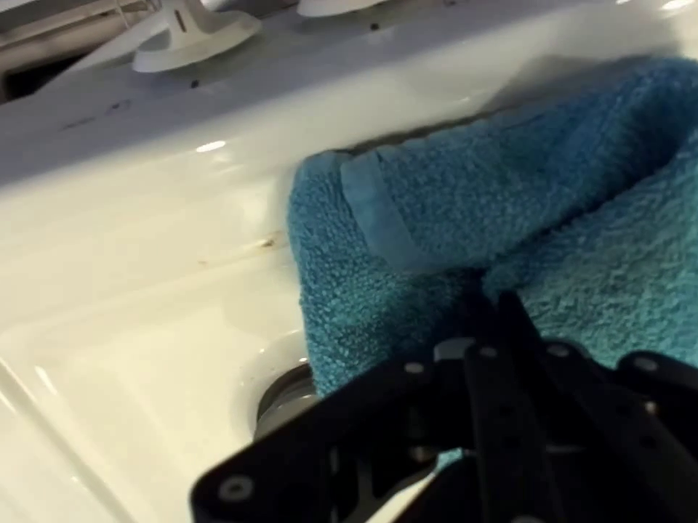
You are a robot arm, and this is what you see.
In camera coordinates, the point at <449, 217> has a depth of 163 millimetres.
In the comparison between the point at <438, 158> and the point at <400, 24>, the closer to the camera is the point at <438, 158>.
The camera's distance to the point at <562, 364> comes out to 118 millimetres.
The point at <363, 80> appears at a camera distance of 177 millimetres.
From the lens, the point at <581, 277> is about 151 millimetres away.
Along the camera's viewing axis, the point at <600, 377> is 110 millimetres out.
